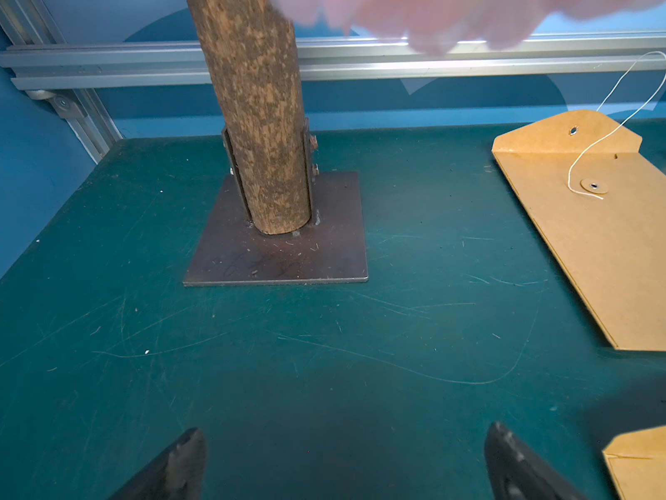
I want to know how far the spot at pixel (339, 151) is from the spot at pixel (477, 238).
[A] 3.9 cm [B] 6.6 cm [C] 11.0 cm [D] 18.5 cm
D
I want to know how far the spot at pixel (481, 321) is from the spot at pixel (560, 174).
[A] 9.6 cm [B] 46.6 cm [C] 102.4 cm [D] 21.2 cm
D
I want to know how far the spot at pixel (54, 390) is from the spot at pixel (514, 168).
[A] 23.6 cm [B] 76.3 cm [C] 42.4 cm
C
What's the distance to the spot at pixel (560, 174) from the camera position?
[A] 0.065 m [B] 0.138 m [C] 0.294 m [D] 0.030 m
C
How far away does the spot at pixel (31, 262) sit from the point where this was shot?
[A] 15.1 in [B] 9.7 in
B
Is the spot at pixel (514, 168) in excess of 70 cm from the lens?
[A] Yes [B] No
B
